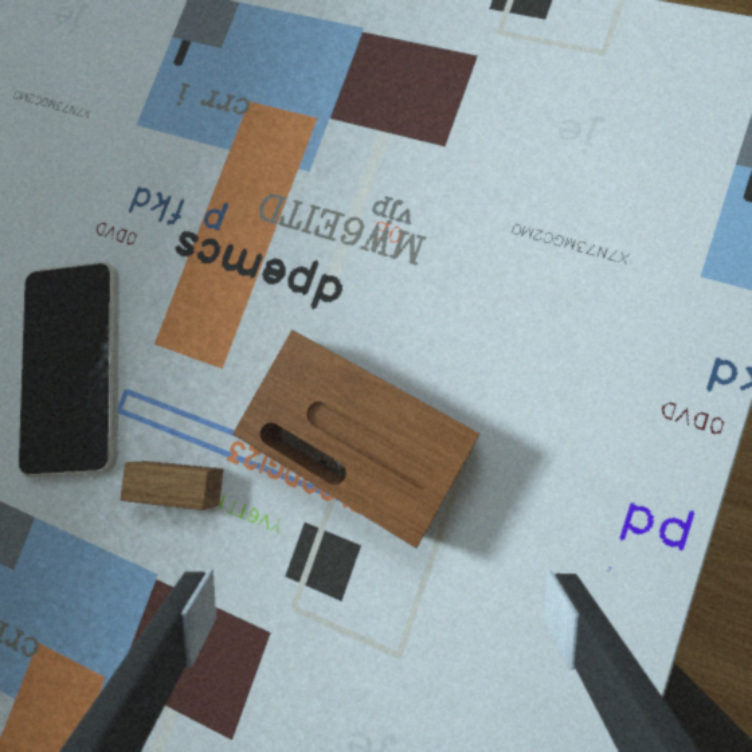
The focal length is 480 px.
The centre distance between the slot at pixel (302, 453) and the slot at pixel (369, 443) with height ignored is 1.5 in.
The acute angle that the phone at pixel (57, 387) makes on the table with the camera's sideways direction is 86 degrees.
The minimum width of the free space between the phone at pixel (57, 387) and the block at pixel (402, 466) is 3.8 in.
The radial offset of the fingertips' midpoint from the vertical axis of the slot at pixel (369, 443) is 1.8 in.
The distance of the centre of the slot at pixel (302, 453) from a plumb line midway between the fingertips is 2.8 in.
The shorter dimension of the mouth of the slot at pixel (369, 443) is 0.6 in.
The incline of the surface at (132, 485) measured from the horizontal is 0 degrees.
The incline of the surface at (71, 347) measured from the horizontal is 0 degrees.
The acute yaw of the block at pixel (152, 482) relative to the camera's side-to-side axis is 5 degrees.
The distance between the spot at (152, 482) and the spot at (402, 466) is 6.2 in.
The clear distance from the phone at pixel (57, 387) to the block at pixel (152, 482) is 0.8 in.
